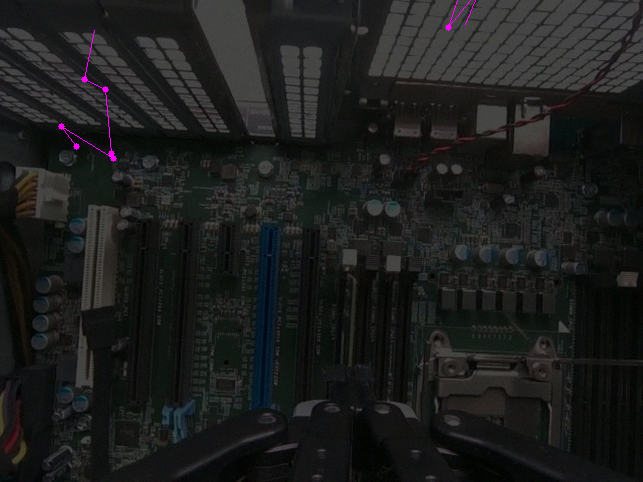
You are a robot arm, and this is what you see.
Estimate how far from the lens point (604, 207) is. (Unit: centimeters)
That's 20.8 cm.
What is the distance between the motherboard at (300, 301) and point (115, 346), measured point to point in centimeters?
roughly 9.0 cm
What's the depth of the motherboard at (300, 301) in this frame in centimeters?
19.3 cm or so.
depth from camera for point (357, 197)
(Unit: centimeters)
20.3 cm from the camera.
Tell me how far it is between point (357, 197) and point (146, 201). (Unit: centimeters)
Estimated: 10.7 cm.
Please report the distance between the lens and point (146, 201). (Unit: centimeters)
The depth is 20.0 cm.
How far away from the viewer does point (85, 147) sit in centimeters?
Estimated at 19.9 cm.
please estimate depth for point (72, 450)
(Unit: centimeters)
Close to 19.5 cm.
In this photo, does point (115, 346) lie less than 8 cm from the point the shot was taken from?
Nope
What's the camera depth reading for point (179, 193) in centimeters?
It's about 20.0 cm away.
